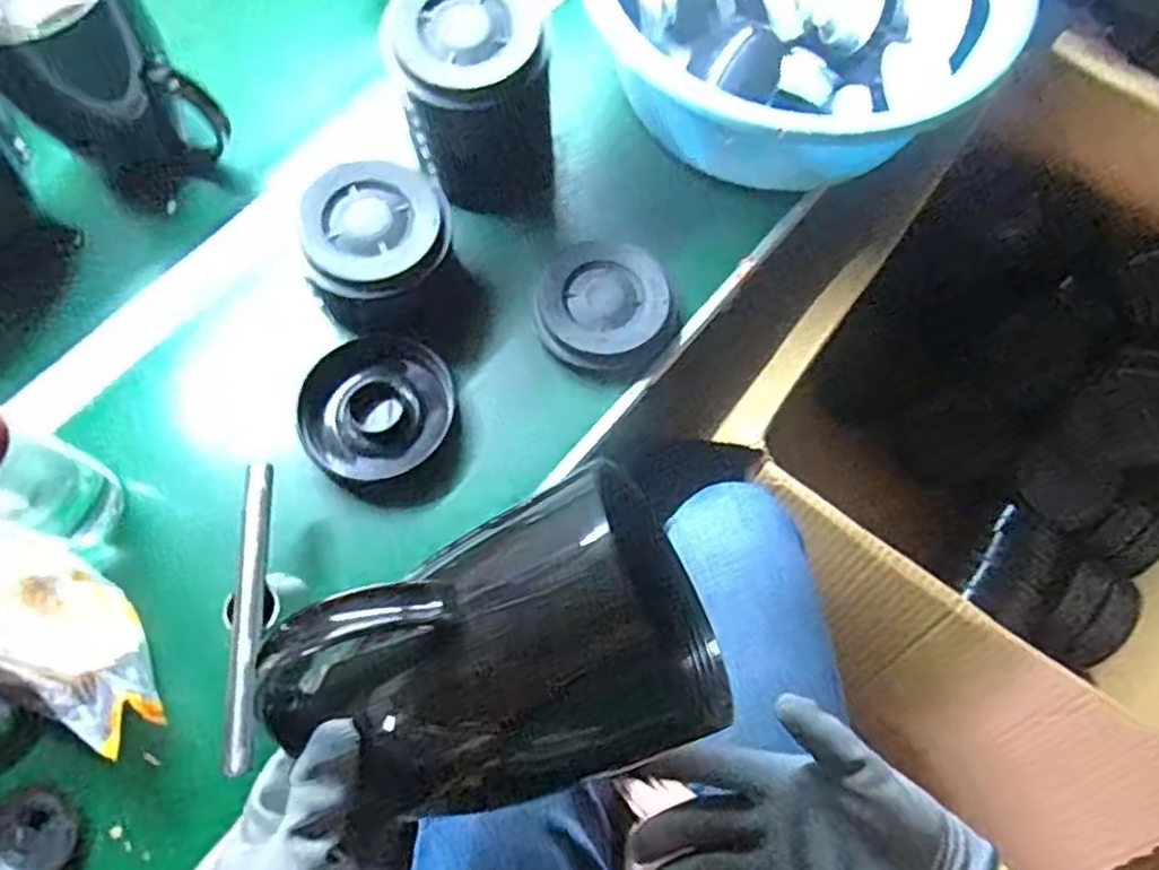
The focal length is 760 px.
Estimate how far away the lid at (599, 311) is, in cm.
64.7
